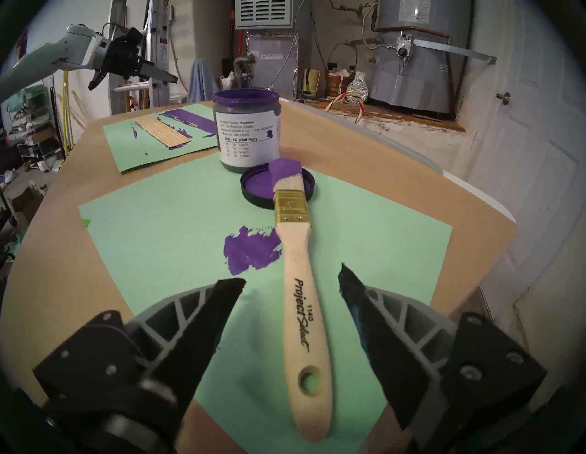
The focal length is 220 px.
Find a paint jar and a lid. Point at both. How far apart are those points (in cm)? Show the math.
Paint jar: at (247, 114), depth: about 20.5 cm
Lid: at (255, 183), depth: about 22.0 cm
Gap across the image: about 6.4 cm
Depth gap = 22.0 - 20.5 = 1.5 cm
Total distance = sqrt(gap across the image^2 + depth gap^2) = sqrt(6.4^2 + 1.5^2) = 6.6 cm
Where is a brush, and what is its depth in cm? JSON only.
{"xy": [306, 355], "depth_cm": 9.5}
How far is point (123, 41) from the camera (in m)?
0.380
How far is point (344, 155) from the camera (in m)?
0.299
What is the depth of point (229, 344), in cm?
10.7
